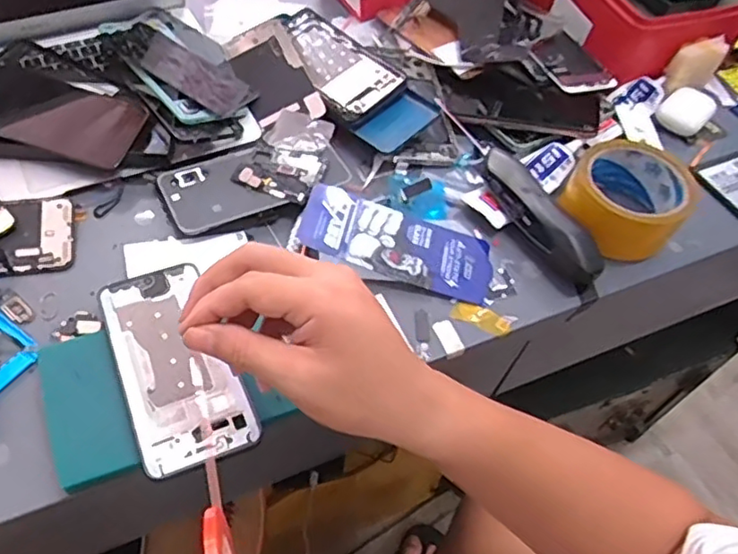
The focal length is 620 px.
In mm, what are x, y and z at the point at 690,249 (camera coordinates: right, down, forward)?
(275, -23, 567)

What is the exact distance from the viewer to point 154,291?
448 millimetres

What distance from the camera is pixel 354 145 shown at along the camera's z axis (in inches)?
22.97

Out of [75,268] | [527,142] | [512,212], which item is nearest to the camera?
[75,268]

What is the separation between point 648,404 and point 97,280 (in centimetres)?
93.3

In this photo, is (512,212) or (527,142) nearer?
(512,212)

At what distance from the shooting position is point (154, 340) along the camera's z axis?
420 mm

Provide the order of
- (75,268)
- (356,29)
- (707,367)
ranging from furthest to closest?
(707,367) → (356,29) → (75,268)

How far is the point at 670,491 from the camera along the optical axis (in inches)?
16.94

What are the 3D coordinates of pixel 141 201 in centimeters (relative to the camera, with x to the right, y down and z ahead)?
(-20.2, -6.7, 53.0)

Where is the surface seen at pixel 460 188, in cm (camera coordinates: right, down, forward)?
(8.2, -8.1, 58.6)

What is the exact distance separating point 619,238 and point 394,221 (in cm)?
18.2

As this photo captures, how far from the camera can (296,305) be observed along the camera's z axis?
31.7cm

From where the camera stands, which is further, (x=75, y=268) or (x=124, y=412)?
(x=75, y=268)

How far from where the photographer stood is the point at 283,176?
53.5 centimetres

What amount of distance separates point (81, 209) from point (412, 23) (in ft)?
1.333

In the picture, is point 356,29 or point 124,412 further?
point 356,29

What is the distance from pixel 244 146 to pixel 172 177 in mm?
79

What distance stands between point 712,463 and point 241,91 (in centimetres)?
116.5

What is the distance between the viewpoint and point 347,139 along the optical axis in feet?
1.913

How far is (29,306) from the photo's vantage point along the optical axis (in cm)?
45.0

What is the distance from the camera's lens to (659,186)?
57.0 centimetres

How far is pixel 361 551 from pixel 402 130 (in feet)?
2.528
